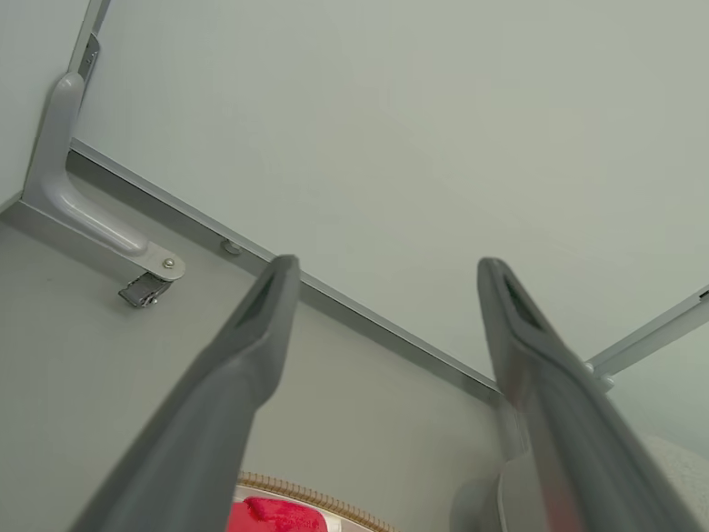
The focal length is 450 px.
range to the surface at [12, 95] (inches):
15.6
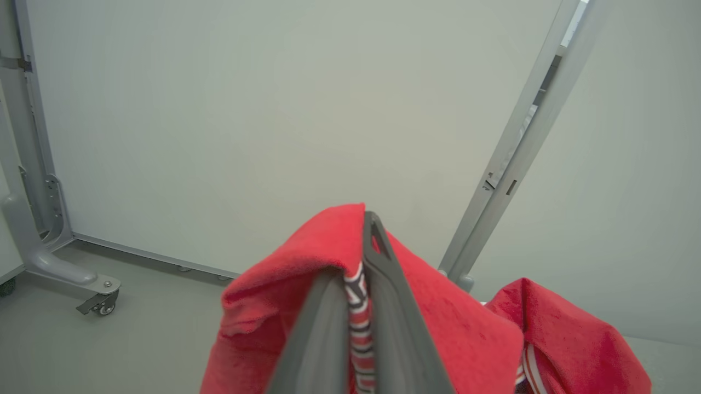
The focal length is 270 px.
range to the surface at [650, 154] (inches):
20.3
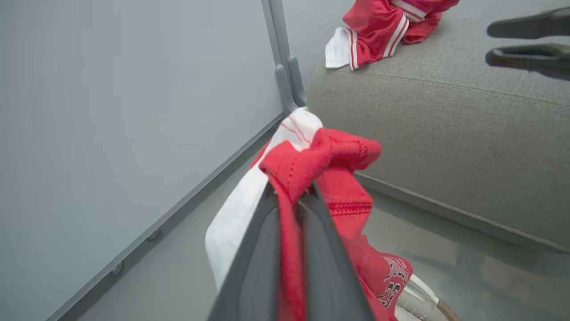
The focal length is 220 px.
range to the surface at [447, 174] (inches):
13.9
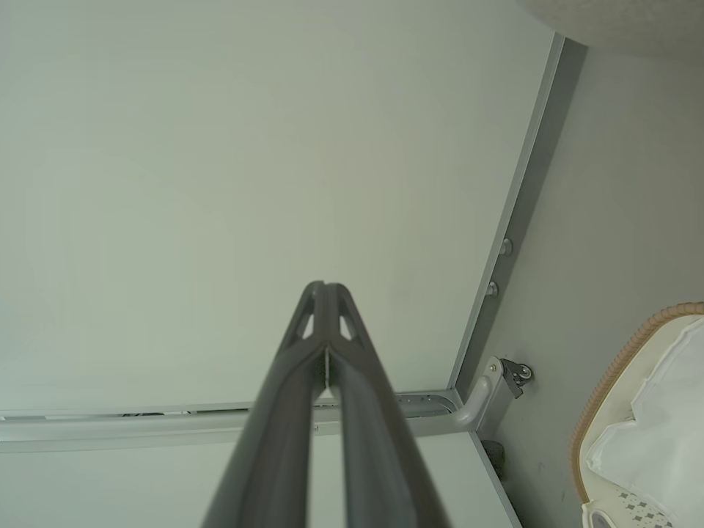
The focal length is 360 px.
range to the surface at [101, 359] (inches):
28.2
